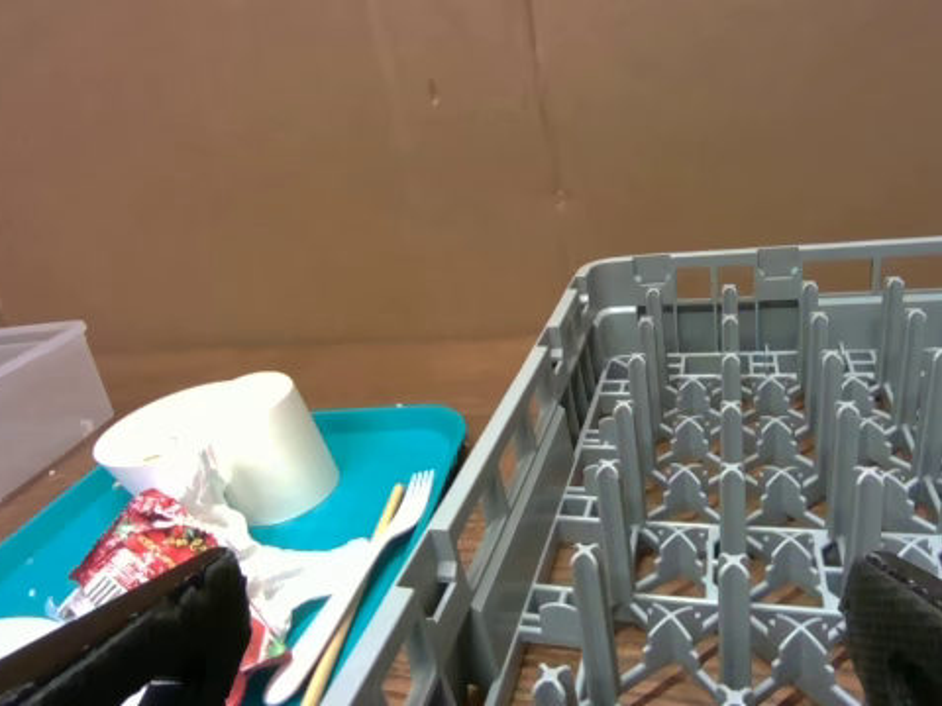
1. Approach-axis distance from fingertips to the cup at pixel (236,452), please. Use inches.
10.5 inches.
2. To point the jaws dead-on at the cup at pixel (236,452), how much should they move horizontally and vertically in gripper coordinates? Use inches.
Left by 7.8 inches; down by 6.1 inches.
